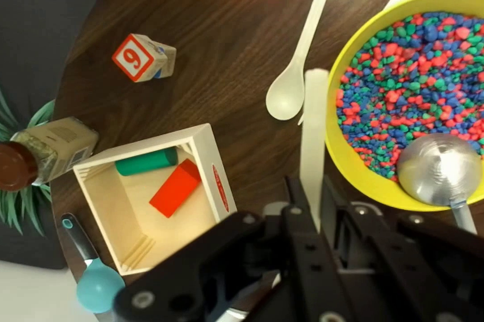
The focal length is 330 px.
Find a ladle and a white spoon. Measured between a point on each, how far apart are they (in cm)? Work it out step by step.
Ladle: at (439, 170), depth: about 27.4 cm
White spoon: at (313, 134), depth: about 16.1 cm
Gap across the image: about 12.8 cm
Depth gap = 27.4 - 16.1 = 11.3 cm
Distance = sqrt(gap across the image^2 + depth gap^2) = sqrt(12.8^2 + 11.3^2) = 17.1 cm
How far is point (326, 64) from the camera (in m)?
0.322
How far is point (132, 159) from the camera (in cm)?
34.7
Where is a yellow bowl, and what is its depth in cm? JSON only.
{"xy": [374, 183], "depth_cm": 30.0}
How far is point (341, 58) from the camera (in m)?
0.258
